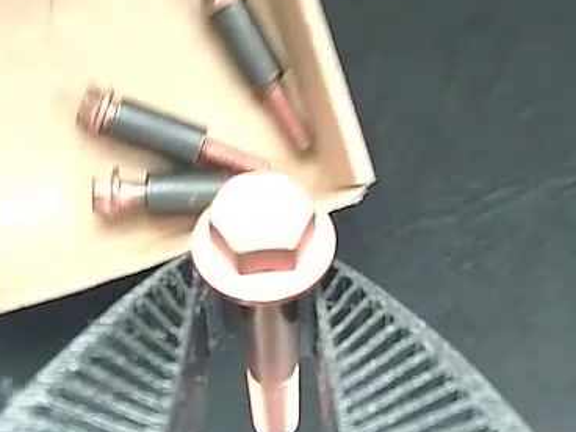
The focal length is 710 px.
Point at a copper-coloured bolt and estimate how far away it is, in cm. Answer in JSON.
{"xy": [127, 121], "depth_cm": 26.3}
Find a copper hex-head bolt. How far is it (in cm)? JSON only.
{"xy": [232, 18], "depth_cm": 27.5}
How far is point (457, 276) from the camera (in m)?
0.311
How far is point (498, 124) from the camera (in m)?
0.324
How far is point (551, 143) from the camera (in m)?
0.331
